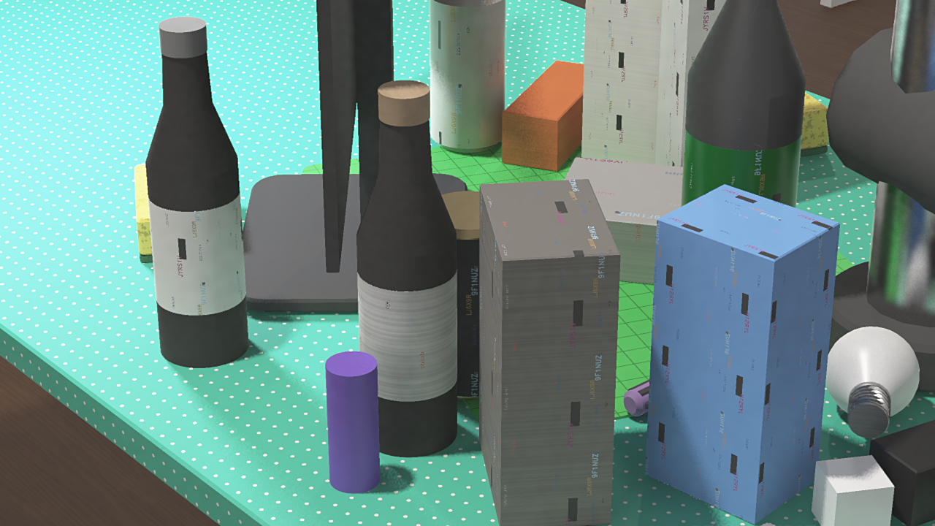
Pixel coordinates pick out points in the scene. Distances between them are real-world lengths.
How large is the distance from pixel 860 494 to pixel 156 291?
1.584 feet

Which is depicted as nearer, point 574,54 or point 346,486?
point 346,486

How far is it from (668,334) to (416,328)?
15.1 centimetres

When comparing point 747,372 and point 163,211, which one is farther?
point 163,211

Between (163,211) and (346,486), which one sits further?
(163,211)

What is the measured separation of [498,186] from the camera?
1.15m

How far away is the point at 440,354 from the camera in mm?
1189

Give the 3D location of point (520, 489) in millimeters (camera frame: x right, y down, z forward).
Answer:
(30, 130, 1128)

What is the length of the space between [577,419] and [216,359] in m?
0.31

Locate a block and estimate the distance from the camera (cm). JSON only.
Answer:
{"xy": [546, 119], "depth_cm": 158.0}

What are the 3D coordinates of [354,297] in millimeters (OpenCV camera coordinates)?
(-79, 24, 1378)

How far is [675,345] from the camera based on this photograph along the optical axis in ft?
3.74

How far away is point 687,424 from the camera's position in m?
1.15

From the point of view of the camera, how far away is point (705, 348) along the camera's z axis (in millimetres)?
1124

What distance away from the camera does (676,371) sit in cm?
114.7

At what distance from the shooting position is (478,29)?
5.182 feet

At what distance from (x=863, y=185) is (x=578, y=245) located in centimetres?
56.4

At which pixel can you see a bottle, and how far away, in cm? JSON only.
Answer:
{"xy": [195, 210], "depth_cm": 126.1}

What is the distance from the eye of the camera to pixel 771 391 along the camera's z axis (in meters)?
1.11
